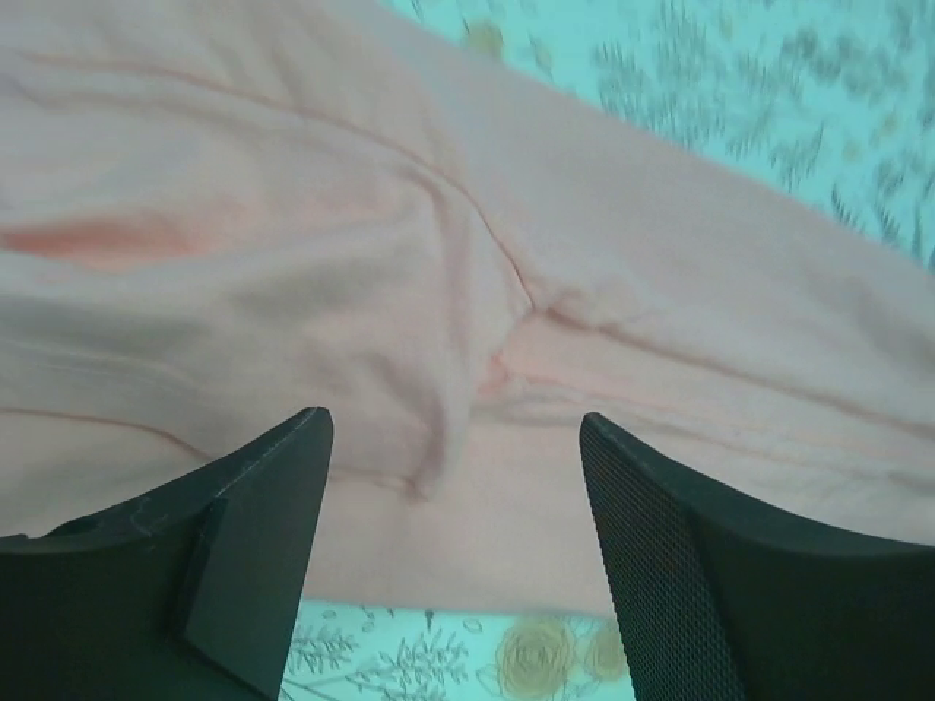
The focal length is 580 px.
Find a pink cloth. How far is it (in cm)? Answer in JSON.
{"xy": [281, 208], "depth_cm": 20.6}
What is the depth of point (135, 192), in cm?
19.2
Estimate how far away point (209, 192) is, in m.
0.201
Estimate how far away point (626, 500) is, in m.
0.108
